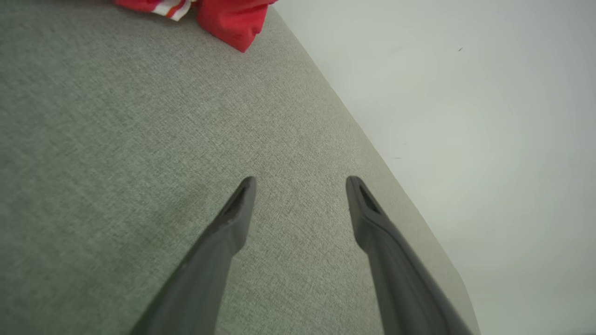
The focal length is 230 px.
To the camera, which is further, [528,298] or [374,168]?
[528,298]

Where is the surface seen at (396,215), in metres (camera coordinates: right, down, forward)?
(0.149, 0.056, 0.340)

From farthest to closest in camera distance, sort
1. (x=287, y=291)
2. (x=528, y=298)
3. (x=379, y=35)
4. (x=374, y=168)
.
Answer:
(x=528, y=298) → (x=379, y=35) → (x=374, y=168) → (x=287, y=291)

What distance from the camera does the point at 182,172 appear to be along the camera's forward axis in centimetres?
12.8

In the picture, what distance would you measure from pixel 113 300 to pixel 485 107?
0.732 meters

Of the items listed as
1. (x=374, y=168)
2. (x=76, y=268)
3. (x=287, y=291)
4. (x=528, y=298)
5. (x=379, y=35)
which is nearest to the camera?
(x=76, y=268)

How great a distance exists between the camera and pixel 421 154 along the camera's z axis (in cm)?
62.9

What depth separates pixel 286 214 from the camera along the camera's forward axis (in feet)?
0.563

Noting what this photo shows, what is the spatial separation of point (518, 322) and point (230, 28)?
151.2cm

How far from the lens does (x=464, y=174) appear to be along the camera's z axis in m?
0.635

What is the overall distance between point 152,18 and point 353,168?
237mm

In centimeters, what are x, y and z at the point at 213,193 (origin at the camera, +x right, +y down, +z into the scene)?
(-5.1, 0.9, 13.7)

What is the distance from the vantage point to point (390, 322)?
0.204ft

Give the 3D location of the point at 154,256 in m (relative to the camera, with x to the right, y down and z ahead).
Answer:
(-0.069, 0.038, 0.108)

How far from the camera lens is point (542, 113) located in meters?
0.511

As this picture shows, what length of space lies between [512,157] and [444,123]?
21.4cm

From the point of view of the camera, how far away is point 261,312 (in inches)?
5.32

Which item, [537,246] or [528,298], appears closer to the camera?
[537,246]

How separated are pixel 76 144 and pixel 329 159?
0.655ft

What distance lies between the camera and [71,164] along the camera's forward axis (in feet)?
0.314

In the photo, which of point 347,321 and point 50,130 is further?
point 347,321

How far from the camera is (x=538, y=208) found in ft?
2.094
